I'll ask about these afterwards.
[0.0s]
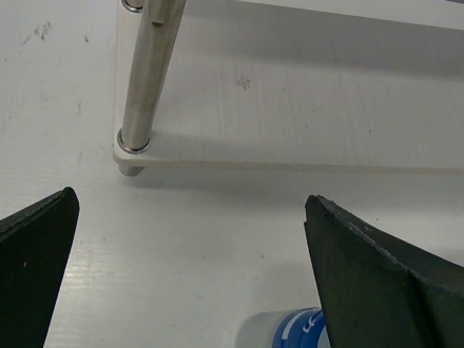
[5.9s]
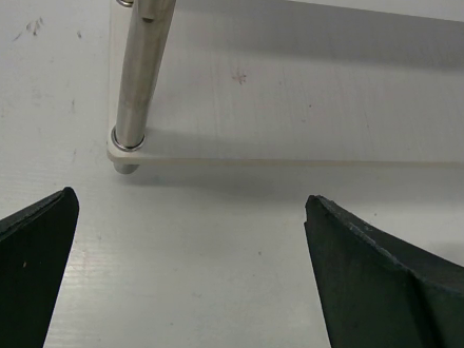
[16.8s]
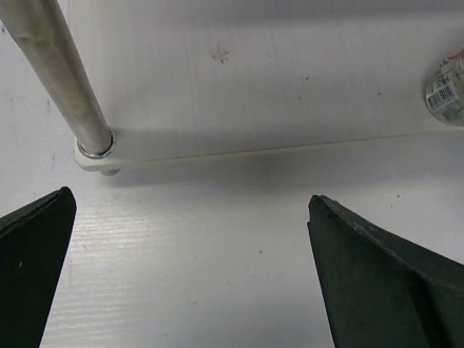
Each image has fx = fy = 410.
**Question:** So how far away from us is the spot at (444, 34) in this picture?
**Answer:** 39.5 cm

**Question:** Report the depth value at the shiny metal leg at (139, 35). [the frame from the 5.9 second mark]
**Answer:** 21.2 cm

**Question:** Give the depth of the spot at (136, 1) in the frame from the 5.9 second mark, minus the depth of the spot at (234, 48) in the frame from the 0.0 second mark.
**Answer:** -23.9 cm

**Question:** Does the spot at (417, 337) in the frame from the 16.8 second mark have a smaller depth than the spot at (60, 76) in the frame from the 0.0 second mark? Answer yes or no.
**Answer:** yes

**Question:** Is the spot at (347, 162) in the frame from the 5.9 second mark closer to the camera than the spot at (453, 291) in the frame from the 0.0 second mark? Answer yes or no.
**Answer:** no

